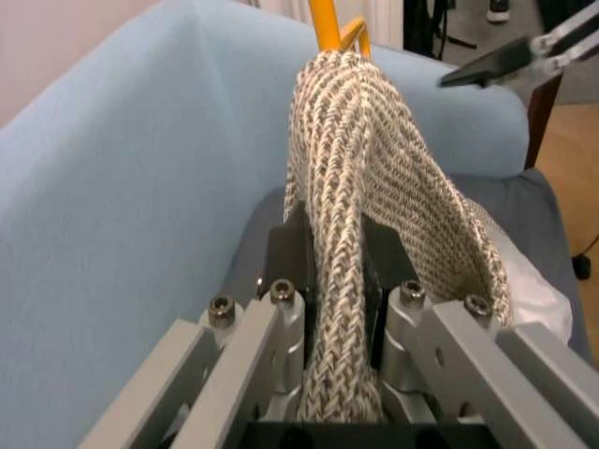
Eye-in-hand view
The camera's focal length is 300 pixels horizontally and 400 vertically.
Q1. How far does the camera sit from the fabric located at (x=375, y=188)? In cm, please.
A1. 14.2cm

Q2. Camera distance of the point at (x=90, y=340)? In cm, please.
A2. 40.6cm

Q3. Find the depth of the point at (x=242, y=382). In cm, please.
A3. 6.5cm

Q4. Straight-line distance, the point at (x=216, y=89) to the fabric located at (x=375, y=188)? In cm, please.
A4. 55.7cm

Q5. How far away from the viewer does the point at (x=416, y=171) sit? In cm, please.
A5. 14.7cm

